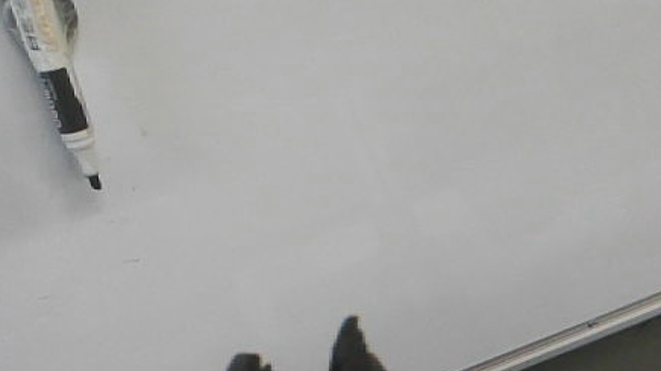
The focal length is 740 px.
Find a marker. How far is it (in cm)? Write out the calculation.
Position in the image: (26, 3)
Opposite edges: (25, 51), (67, 37)
Apparent size = sqrt((67 - 25)^2 + (51 - 37)^2) = 44 px
Real size: about 1.8 cm
Distance from the camera = focal length * real size / apparent size = 740 * 1.8 / 44 = 30.3 cm
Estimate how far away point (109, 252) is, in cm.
38.6
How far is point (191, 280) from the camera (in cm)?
40.7
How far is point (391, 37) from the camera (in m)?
0.382
